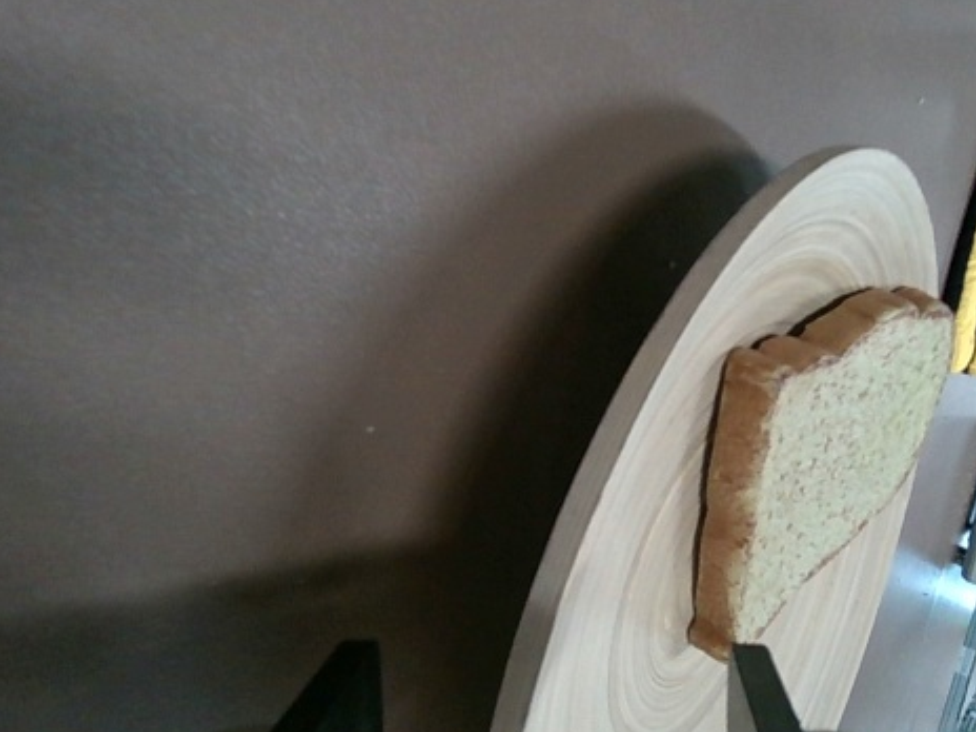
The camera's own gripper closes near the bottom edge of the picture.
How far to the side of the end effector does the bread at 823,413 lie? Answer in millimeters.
right: 83 millimeters
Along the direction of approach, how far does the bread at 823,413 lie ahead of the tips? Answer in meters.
roughly 0.113 meters
